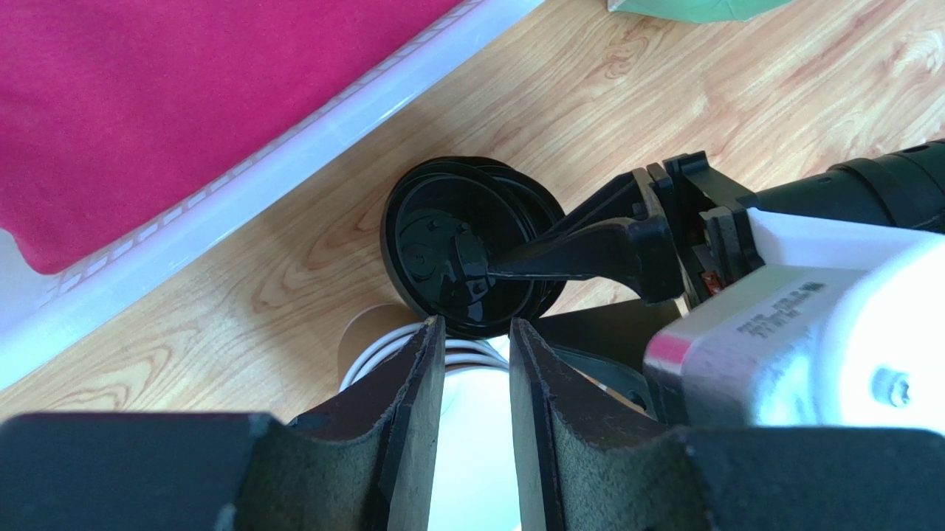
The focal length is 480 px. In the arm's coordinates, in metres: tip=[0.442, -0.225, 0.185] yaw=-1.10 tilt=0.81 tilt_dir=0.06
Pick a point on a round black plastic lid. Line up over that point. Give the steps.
Round black plastic lid: pixel (467, 209)
Going straight down, the gripper lands at: (375, 261)
Error right in the image ~ 0.039 m
Error up in the image ~ 0.035 m
Image right, in the arm's axes = (cos(yaw), sin(yaw)) = (cos(-1.10), sin(-1.10)) = (0.454, -0.891)
Image up, in the arm's axes = (-sin(yaw), cos(yaw)) = (0.891, 0.454)
Move = error right * image right + error up * image up = 0.039 * (0.454, -0.891) + 0.035 * (0.891, 0.454) = (0.049, -0.019) m
Goal = tip + move = (0.442, -0.225) + (0.049, -0.019) = (0.491, -0.244) m
Distance to move = sqrt(0.049**2 + (-0.019)**2) = 0.053 m
Lined up before the move (within 0.02 m)? 0.053 >= 0.02, so no
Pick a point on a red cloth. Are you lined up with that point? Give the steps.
Red cloth: pixel (156, 85)
Going straight down, the gripper lands at: (375, 261)
Error right in the image ~ -0.096 m
Error up in the image ~ 0.081 m
Image right, in the arm's axes = (cos(yaw), sin(yaw)) = (cos(-1.10), sin(-1.10)) = (0.454, -0.891)
Image up, in the arm's axes = (-sin(yaw), cos(yaw)) = (0.891, 0.454)
Move = error right * image right + error up * image up = -0.096 * (0.454, -0.891) + 0.081 * (0.891, 0.454) = (0.029, 0.122) m
Goal = tip + move = (0.442, -0.225) + (0.029, 0.122) = (0.471, -0.103) m
Distance to move = sqrt(0.029**2 + 0.122**2) = 0.125 m
Lined up (within 0.02 m)? 0.125 >= 0.02, so no
